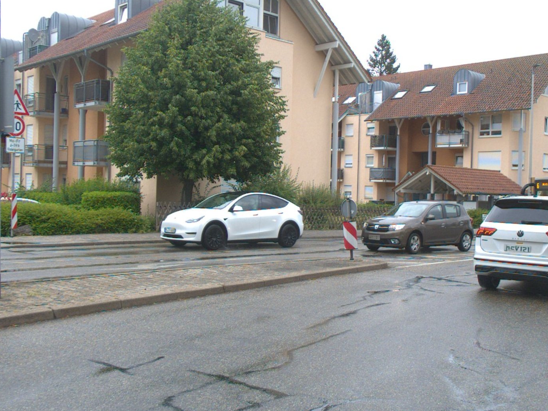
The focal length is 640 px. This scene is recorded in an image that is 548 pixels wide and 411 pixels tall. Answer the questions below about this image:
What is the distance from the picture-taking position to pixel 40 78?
122 ft

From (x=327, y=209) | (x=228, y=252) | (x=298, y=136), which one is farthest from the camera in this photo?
(x=298, y=136)

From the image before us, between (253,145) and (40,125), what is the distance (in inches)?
746

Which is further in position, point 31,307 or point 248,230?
point 248,230

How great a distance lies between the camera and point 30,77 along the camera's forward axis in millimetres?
38461

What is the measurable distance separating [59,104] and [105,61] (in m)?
3.85

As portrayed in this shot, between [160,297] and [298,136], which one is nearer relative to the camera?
[160,297]

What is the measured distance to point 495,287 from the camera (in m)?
10.8

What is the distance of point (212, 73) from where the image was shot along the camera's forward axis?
24355 mm

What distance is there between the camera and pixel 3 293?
822 cm

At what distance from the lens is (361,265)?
1347 centimetres

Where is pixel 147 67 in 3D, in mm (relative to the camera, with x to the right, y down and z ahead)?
(-4559, -4727, 23082)

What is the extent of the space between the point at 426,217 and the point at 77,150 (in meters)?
20.0

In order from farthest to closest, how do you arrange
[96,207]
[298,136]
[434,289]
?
[298,136] → [96,207] → [434,289]

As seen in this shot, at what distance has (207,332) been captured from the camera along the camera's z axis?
7.00 metres

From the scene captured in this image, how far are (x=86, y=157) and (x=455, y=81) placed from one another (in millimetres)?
33652

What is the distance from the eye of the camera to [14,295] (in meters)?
8.16

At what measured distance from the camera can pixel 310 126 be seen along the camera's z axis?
35.4 meters

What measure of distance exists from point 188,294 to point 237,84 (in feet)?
50.6

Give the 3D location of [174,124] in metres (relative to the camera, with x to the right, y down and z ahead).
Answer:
(-3.60, -2.77, 23.04)

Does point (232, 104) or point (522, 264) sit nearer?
point (522, 264)

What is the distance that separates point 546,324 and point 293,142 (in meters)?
26.9

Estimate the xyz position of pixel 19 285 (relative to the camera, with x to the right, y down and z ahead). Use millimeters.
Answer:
(-3592, 1076, 9086)
